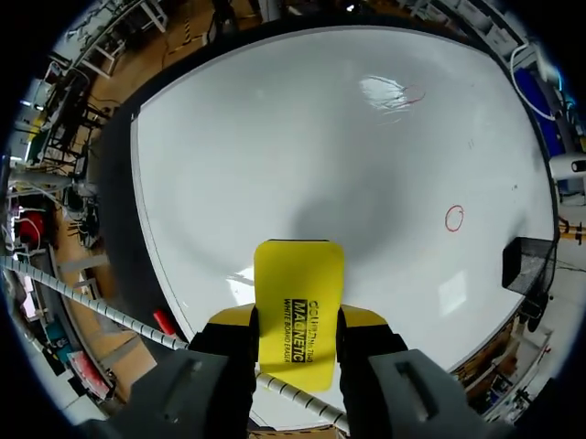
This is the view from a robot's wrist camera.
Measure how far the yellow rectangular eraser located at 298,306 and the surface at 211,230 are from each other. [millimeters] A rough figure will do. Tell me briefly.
That's roughly 132 mm.

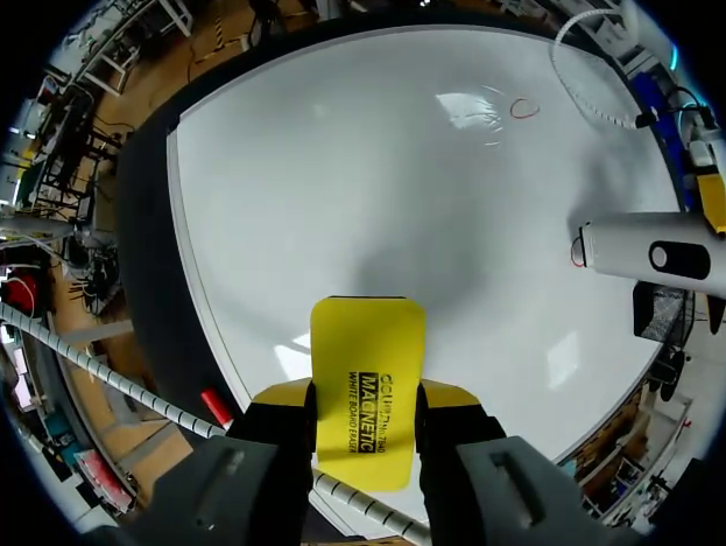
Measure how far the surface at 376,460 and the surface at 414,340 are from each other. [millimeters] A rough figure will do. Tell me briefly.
That's roughly 65 mm.

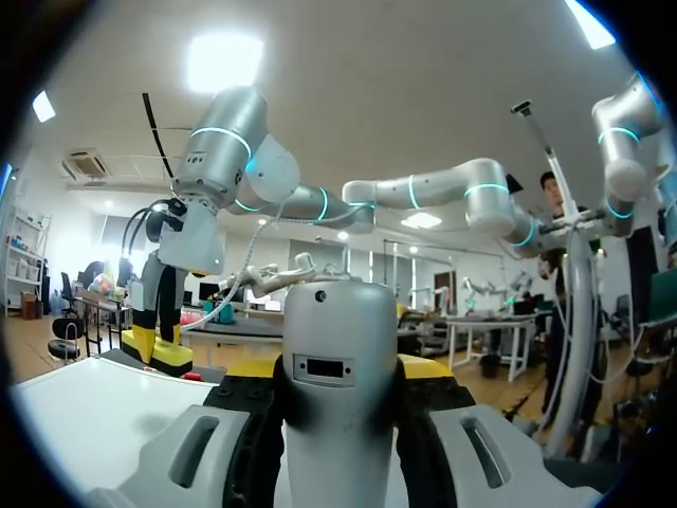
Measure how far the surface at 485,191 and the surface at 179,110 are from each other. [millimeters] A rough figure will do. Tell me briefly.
That's roughly 2597 mm.

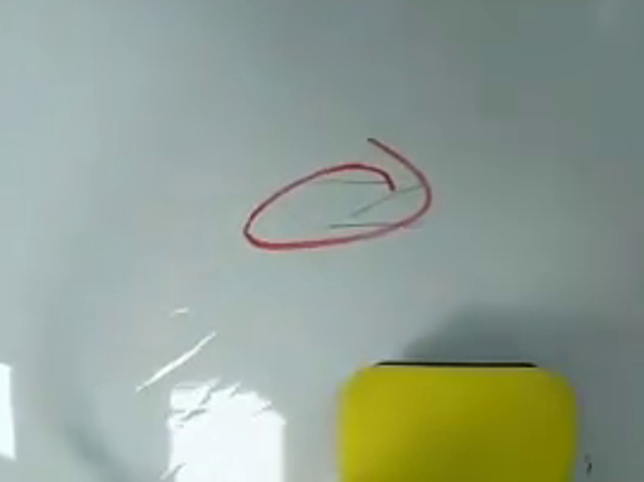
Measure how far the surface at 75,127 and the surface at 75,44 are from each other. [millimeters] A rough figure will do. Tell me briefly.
That's roughly 45 mm.

